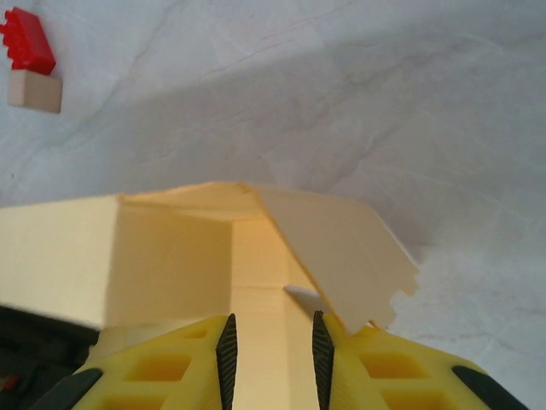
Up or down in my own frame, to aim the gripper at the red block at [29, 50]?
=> up
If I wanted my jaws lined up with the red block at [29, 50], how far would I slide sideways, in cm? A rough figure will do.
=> left by 21
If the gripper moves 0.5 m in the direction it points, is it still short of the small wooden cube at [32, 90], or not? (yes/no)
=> No
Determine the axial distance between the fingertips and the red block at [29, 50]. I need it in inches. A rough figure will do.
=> 10
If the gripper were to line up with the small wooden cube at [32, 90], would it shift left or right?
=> left
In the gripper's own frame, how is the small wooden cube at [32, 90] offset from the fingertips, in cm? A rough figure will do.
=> left by 20, up by 4, forward by 23
